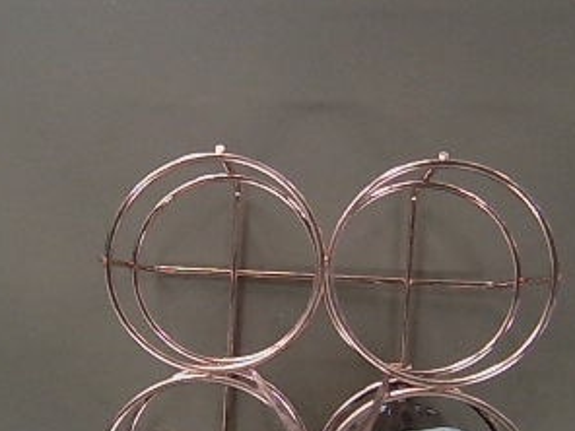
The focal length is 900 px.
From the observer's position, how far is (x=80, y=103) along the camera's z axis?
0.477m

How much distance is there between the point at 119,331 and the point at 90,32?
0.158 metres

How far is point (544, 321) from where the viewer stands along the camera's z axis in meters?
0.462

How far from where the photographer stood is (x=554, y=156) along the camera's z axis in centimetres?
47.4

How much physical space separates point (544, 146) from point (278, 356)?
0.557 ft

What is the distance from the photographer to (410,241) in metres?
0.468

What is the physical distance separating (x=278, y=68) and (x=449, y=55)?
0.086 meters

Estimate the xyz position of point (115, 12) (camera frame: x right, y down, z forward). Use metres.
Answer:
(-0.091, -0.106, 0.482)

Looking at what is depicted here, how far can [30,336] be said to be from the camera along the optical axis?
1.517 ft

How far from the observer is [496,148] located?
475mm

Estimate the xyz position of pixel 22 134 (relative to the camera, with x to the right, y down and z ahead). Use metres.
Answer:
(-0.140, -0.043, 0.475)

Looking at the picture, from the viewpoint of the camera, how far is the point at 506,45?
18.92 inches

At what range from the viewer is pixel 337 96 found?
47.7 centimetres

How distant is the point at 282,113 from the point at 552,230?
5.82 inches

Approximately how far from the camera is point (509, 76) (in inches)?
18.85

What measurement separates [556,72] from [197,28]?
7.21 inches

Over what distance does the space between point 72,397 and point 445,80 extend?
251 millimetres

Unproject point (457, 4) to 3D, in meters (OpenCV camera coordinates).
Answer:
(0.085, -0.106, 0.483)
